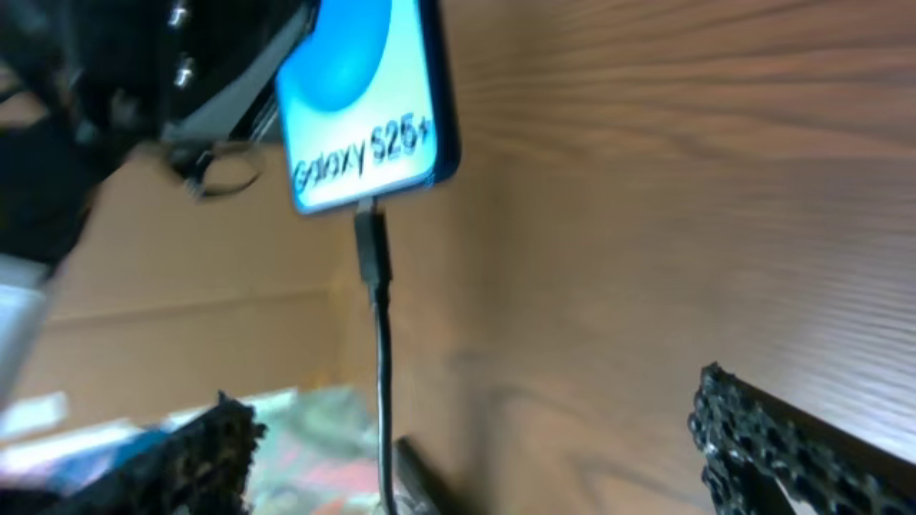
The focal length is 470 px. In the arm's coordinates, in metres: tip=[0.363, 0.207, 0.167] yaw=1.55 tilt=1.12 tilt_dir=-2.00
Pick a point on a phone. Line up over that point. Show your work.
Phone: at (364, 80)
Where the gripper would land: (864, 333)
Offset right in the image ≈ -0.048 m
Offset up in the image ≈ 0.082 m
Image right, in the arm's axes = (cos(yaw), sin(yaw)) = (cos(1.55), sin(1.55)) = (0.021, 1.000)
Image up, in the arm's axes = (-sin(yaw), cos(yaw)) = (-1.000, 0.021)
Move = offset right × image right + offset up × image up = -0.048 × (0.021, 1.000) + 0.082 × (-1.000, 0.021) = (-0.083, -0.046) m
Target = tip + move = (0.363, 0.207) + (-0.083, -0.046) = (0.280, 0.161) m
Distance to move = √((-0.083)² + (-0.046)²) = 0.095 m
Lined up already (within 0.02 m)? 0.095 ≥ 0.02, so no
